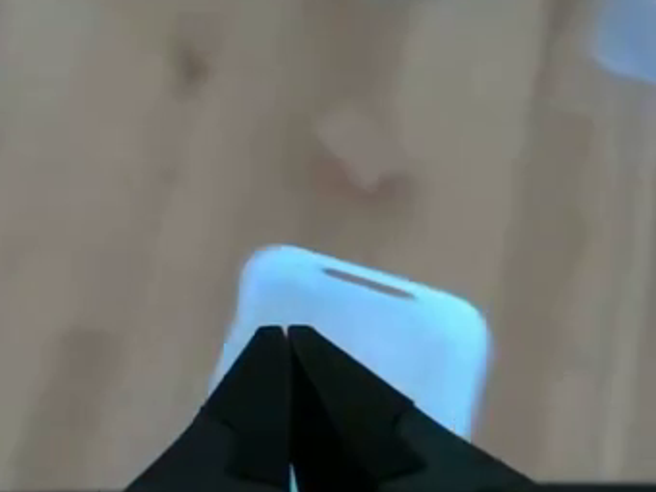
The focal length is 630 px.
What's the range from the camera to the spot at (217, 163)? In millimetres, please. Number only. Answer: 465
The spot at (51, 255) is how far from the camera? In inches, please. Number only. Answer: 17.1
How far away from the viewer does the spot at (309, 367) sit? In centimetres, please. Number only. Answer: 8.7
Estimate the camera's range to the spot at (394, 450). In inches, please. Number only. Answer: 2.6
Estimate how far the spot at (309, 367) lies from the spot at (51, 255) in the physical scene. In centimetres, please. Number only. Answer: 40.3
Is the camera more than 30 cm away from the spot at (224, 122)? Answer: yes
